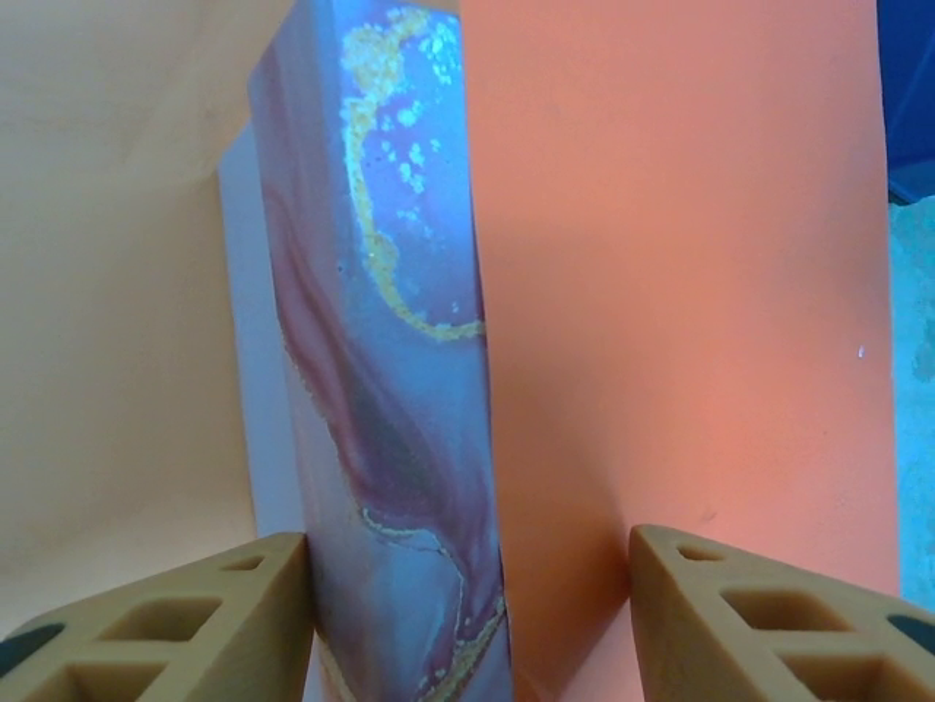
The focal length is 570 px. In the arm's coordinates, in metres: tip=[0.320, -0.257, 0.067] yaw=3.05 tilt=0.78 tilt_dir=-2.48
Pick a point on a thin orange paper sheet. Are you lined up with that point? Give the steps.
Thin orange paper sheet: at (677, 161)
Spot straight below the gripper: (474, 563)
Gap right in the image ~ 0.034 m
Gap up in the image ~ 0.069 m
Image right, in the arm's axes = (cos(yaw), sin(yaw)) = (cos(3.05), sin(3.05)) = (-0.996, 0.091)
Image up, in the arm's axes = (-sin(yaw), cos(yaw)) = (-0.091, -0.996)
Move = gap right * image right + gap up * image up = 0.034 * (-0.996, 0.091) + 0.069 * (-0.091, -0.996) = (-0.040, -0.066) m
Target = tip + move = (0.320, -0.257) + (-0.040, -0.066) = (0.280, -0.323) m
Distance to move = sqrt((-0.040)**2 + (-0.066)**2) = 0.077 m
Lined up (within 0.02 m)? 0.077 >= 0.02, so no
